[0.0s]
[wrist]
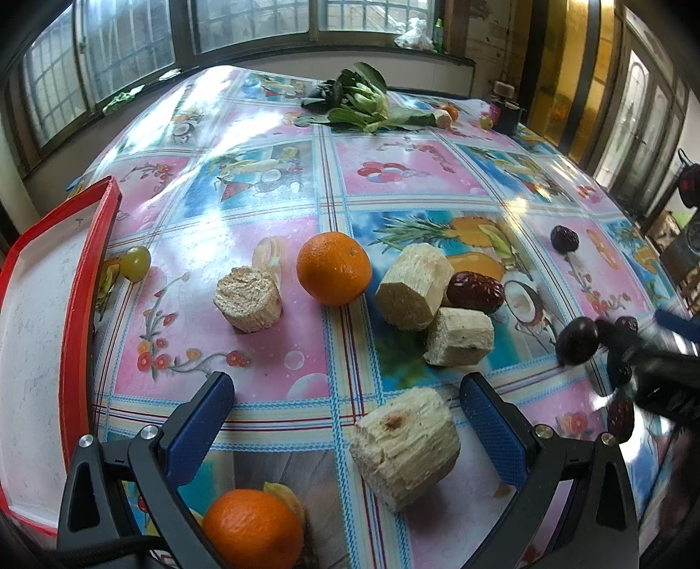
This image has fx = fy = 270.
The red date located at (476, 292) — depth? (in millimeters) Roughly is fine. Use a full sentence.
Seen from the camera, the red date located at (476, 292) lies at a depth of 126 mm.
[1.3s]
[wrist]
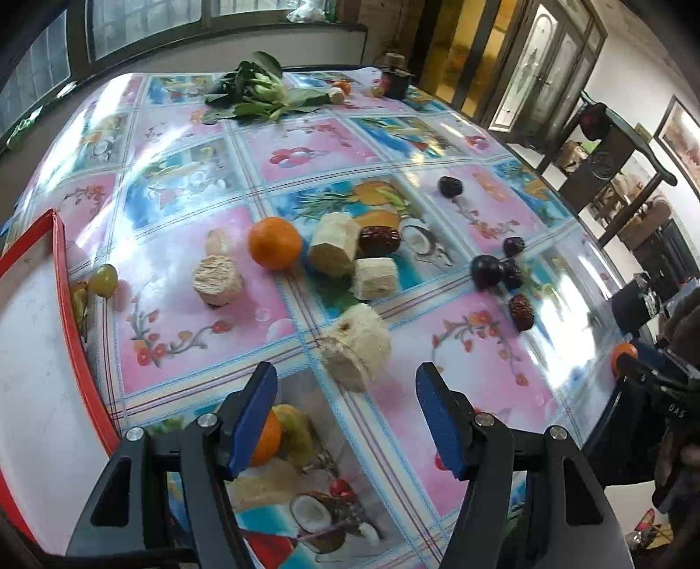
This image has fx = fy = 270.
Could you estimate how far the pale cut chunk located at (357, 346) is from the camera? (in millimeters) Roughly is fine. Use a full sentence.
The pale cut chunk located at (357, 346) appears at a camera distance of 125 mm.
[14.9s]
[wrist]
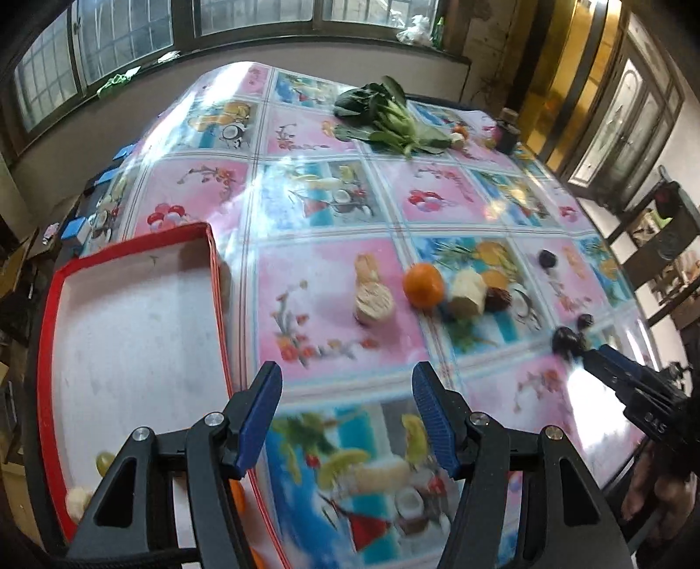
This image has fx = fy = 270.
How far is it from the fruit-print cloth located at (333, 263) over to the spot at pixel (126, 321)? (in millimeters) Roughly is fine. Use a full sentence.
The 3D distance between the fruit-print cloth located at (333, 263) and the spot at pixel (126, 321) comes to 198 mm.
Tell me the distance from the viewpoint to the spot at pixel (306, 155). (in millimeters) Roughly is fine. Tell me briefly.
The depth of the spot at pixel (306, 155) is 327 mm.
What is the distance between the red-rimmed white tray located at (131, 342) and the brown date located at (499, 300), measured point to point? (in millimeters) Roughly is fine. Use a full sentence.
From the red-rimmed white tray located at (131, 342) to the brown date located at (499, 300) it is 322 mm.
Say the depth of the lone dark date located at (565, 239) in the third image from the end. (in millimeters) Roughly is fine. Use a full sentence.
The picture puts the lone dark date located at (565, 239) in the third image from the end at a depth of 159 mm.
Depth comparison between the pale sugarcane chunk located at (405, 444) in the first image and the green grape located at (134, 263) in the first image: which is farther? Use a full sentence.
Between the pale sugarcane chunk located at (405, 444) in the first image and the green grape located at (134, 263) in the first image, the greater distance from the camera belongs to the green grape.
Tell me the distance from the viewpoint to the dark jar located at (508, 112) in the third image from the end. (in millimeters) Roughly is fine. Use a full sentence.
The picture puts the dark jar located at (508, 112) in the third image from the end at a depth of 308 mm.
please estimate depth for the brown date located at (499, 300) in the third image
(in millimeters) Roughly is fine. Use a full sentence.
Along the camera's viewing axis, the brown date located at (499, 300) in the third image is 214 mm out.
